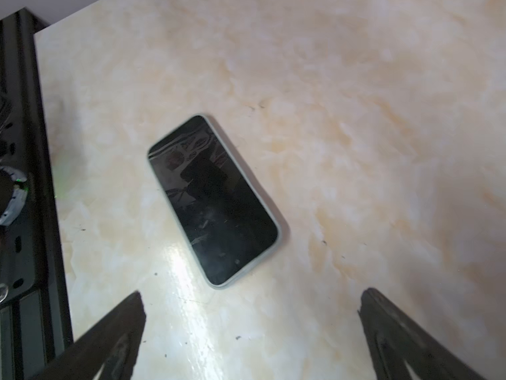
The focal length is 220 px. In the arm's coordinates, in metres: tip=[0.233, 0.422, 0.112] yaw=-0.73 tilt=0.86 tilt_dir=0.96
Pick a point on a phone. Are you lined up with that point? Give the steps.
Phone: at (226, 221)
Where the gripper would land if it went straight down: (270, 290)
Error right in the picture ~ -0.035 m
Error up in the picture ~ 0.052 m
Picture right, in the arm's axes = (cos(yaw), sin(yaw)) = (cos(-0.73), sin(-0.73)) = (0.745, -0.667)
Picture up, in the arm's axes = (-sin(yaw), cos(yaw)) = (0.667, 0.745)
Move = error right * picture right + error up * picture up = -0.035 * (0.745, -0.667) + 0.052 * (0.667, 0.745) = (0.009, 0.062) m
New position = tip + move = (0.233, 0.422) + (0.009, 0.062) = (0.242, 0.484) m
Distance to move = sqrt(0.009**2 + 0.062**2) = 0.063 m
Lined up (within 0.02 m)? 0.063 >= 0.02, so no
